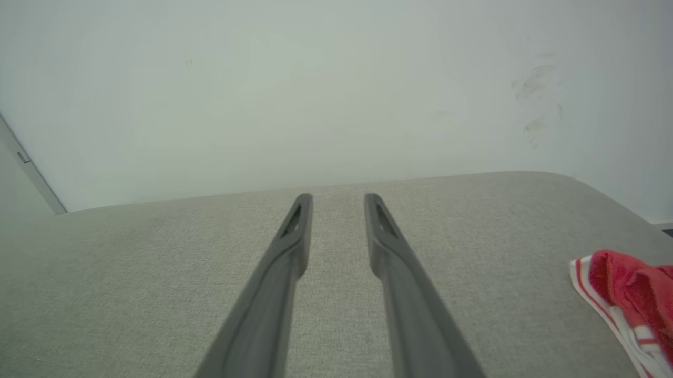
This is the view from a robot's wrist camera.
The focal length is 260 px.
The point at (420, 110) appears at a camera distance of 0.575 m.
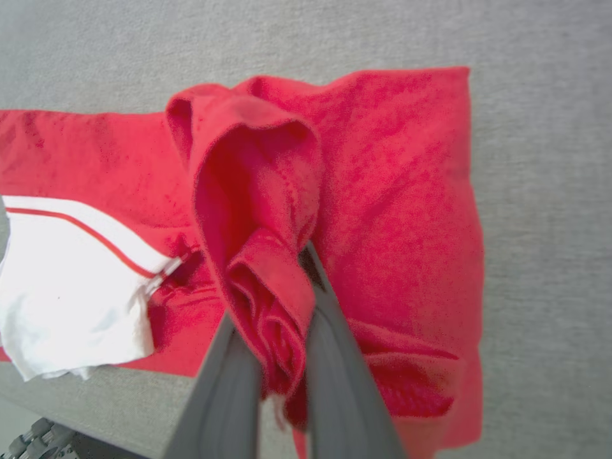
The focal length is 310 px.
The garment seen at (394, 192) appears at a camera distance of 0.144 m.
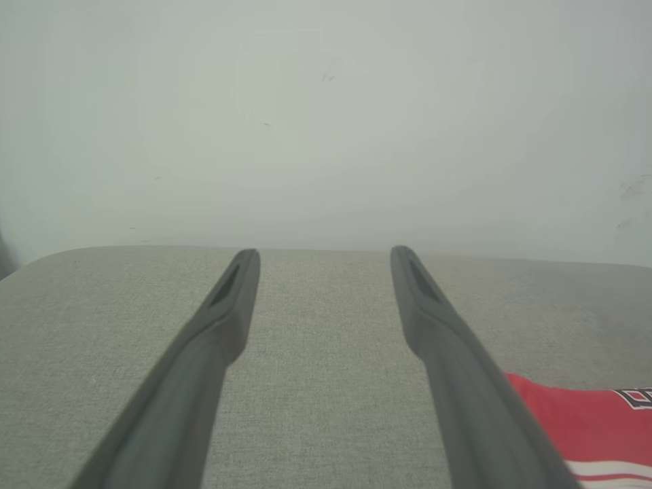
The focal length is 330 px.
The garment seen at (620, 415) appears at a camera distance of 0.267 m.
